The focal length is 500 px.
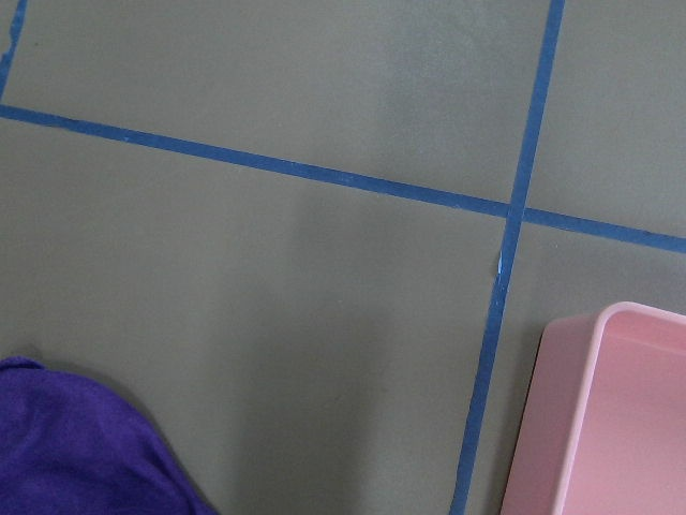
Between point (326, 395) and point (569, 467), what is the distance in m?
0.163

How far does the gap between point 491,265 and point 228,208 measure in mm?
192

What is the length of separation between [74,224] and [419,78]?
279mm

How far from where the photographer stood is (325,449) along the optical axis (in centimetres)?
34.2

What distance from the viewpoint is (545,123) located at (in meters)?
0.351

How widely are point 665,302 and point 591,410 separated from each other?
8.9 cm

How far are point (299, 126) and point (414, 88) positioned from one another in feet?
0.289

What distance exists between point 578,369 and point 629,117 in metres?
0.202

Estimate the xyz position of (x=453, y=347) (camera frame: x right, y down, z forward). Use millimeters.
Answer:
(75, 63, 342)

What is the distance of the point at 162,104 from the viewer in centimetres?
37.5

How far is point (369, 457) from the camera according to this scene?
0.339m

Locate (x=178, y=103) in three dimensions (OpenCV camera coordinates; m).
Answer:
(-0.125, -0.115, 0.374)

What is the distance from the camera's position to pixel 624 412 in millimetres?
325

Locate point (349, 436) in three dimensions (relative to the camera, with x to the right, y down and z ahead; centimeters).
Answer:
(0.4, 12.4, 34.1)

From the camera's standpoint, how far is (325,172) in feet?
1.183

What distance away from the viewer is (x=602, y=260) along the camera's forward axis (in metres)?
0.339

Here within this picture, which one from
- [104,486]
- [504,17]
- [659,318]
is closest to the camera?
[659,318]

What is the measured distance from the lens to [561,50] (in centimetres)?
35.6

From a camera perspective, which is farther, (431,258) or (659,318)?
(431,258)

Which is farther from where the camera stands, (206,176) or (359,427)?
(206,176)

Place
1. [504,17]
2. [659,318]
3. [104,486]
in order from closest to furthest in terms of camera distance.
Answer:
[659,318]
[104,486]
[504,17]

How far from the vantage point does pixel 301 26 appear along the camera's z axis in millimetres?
373
